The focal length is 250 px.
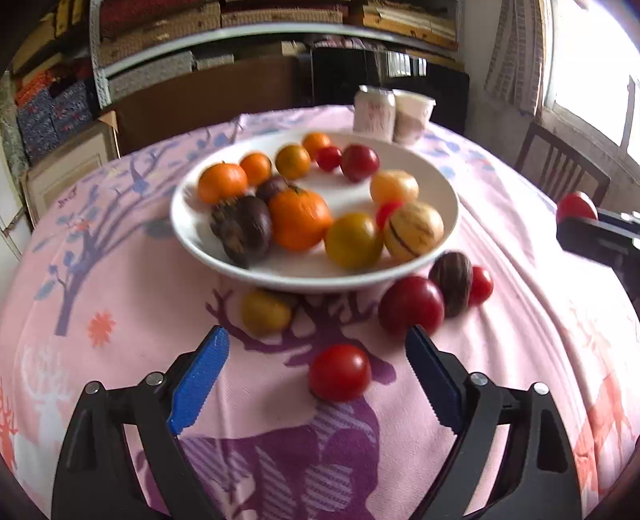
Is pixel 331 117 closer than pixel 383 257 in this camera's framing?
No

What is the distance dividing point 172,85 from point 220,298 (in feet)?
3.41

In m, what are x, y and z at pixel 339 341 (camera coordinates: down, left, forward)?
(0.045, -0.013, 0.138)

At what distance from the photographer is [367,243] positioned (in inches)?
5.71

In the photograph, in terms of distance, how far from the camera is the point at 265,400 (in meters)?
0.11

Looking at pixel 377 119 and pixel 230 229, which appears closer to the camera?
pixel 230 229

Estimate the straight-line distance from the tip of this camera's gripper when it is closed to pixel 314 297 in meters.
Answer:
0.03

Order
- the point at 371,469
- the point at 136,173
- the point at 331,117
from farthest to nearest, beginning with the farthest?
1. the point at 331,117
2. the point at 136,173
3. the point at 371,469

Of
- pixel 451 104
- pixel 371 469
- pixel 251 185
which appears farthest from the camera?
pixel 451 104

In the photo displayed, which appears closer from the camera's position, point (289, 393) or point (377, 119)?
point (289, 393)

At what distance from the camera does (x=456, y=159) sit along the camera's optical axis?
315 millimetres

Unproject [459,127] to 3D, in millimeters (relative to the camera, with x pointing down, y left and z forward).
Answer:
(-812, -851, 1121)

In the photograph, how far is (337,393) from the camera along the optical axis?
102mm

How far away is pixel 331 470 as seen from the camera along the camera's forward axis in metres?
0.09

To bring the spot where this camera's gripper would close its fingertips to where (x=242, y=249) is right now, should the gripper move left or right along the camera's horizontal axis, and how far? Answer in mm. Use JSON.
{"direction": "left", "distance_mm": 44}

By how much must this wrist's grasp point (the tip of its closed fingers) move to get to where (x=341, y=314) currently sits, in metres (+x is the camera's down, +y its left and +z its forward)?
(-0.003, -0.016, 0.019)

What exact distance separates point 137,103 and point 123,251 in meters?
0.96

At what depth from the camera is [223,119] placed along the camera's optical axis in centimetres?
84.8

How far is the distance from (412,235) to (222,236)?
11.8 cm

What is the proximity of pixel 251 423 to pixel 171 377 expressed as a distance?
58 mm

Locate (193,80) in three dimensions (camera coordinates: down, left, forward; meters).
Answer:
(-0.736, 0.498, 0.691)

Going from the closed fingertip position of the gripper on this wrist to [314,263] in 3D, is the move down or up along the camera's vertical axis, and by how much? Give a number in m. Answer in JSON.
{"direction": "up", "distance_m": 0.035}

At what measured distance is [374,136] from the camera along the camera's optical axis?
0.33 m

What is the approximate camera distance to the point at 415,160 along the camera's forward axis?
242 millimetres

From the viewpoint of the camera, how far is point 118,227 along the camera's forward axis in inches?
8.21

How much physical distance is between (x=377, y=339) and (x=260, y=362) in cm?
6.9

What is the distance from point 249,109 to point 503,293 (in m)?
1.06
